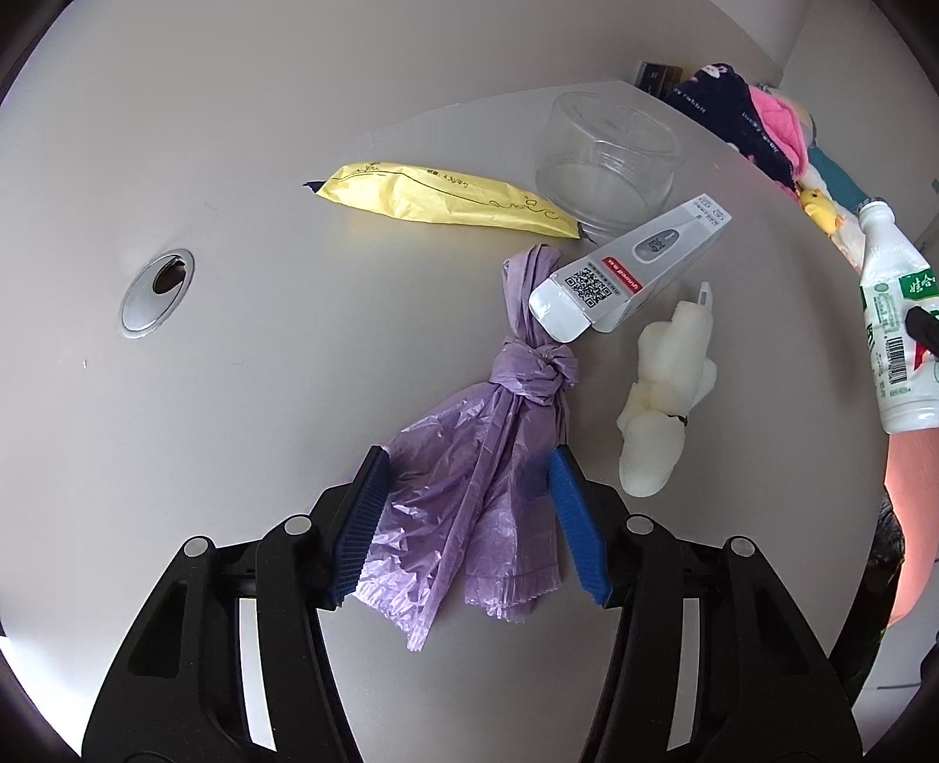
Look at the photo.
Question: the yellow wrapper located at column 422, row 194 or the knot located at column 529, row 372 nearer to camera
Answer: The knot.

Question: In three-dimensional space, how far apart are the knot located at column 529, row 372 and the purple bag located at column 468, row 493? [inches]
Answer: 2.0 inches.

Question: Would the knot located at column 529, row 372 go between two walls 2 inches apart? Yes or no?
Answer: Yes.

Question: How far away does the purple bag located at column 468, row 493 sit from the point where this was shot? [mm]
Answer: 118 millimeters.

